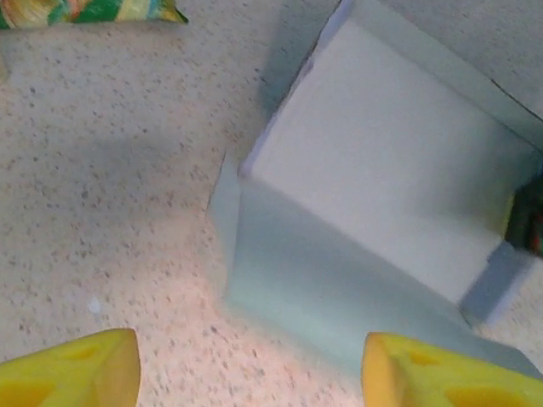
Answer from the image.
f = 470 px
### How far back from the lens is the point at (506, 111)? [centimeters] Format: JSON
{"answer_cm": 30}

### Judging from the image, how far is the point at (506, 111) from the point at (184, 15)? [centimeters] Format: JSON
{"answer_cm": 25}

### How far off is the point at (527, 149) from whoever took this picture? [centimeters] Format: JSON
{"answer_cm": 31}

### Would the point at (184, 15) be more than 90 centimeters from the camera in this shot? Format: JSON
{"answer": false}

